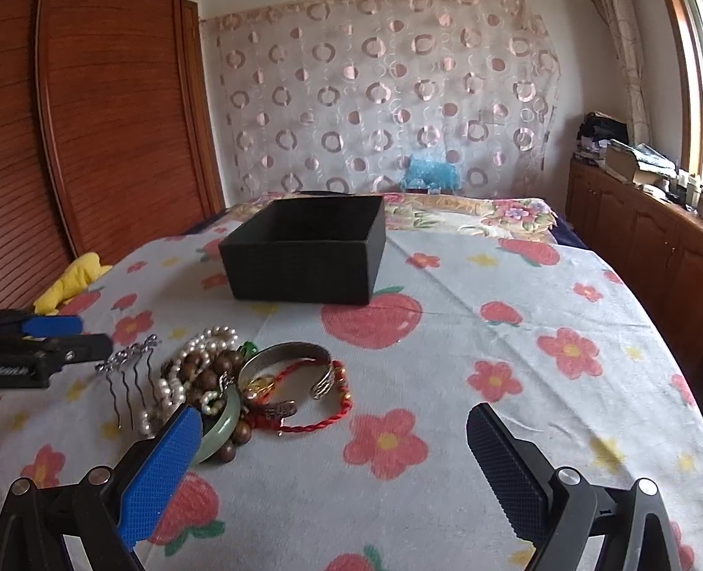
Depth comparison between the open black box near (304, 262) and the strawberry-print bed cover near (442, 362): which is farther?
the open black box
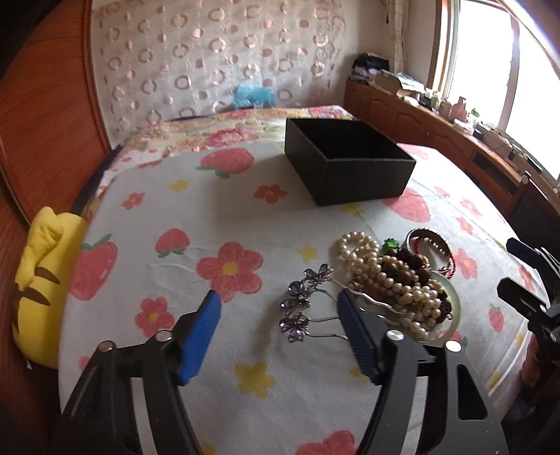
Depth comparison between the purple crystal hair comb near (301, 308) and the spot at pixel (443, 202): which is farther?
the spot at pixel (443, 202)
